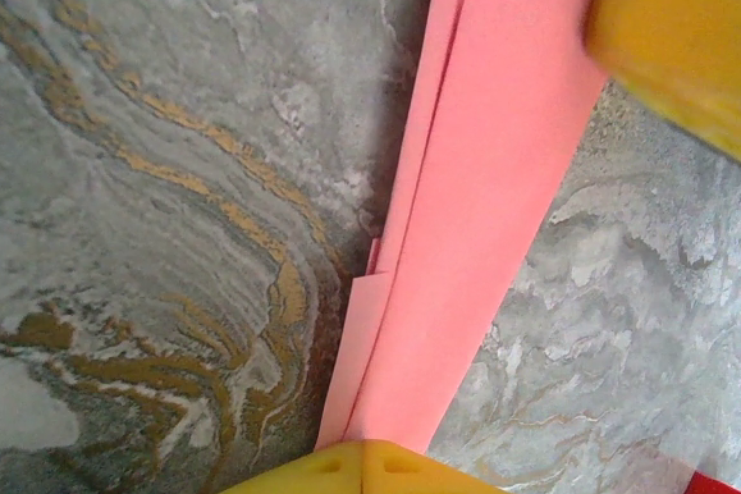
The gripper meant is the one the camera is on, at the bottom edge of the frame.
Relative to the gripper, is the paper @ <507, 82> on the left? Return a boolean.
false
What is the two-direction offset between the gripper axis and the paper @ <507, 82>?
1.0 in to the right, 2.6 in up
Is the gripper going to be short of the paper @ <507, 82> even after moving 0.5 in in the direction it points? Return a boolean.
true
